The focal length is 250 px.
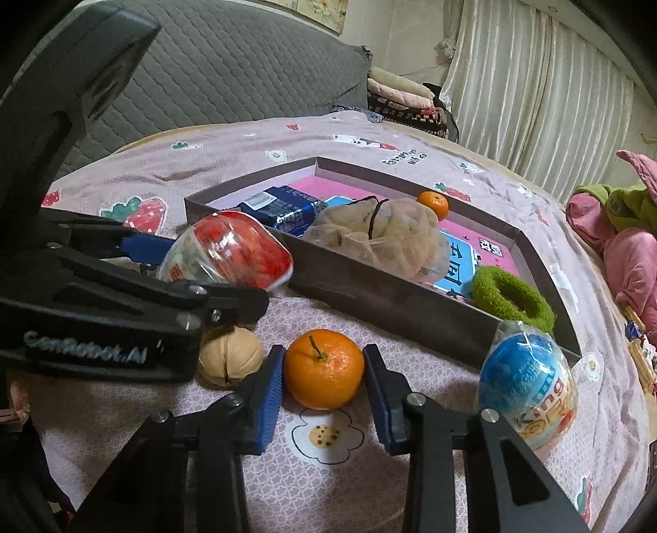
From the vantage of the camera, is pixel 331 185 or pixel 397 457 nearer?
pixel 397 457

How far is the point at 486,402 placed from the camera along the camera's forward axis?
83mm

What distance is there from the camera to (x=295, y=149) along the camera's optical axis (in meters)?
0.403

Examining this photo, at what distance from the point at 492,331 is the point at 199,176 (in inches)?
14.21

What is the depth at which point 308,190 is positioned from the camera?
28.7 centimetres

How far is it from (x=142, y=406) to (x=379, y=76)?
207.5 cm

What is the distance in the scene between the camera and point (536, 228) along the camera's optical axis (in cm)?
36.1

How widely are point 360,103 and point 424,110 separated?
1.558ft

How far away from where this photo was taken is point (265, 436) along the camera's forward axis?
0.069 metres

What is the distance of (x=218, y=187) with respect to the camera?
192 mm

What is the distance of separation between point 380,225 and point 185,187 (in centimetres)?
26.0

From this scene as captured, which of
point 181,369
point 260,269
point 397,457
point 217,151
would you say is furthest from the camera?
point 217,151

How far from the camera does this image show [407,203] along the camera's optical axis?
150mm

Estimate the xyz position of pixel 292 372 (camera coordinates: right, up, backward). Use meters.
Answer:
(-0.014, -0.036, -0.100)

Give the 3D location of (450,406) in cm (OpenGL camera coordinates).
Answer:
(6.3, -6.1, -10.6)

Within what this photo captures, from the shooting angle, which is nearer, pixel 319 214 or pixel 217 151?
pixel 319 214

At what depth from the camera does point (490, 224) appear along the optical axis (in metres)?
0.266

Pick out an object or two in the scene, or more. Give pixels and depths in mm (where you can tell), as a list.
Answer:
- blue wrapped egg toy (528, 386): 68 mm
- walnut (231, 356): 95 mm
- grey quilted headboard (226, 74)
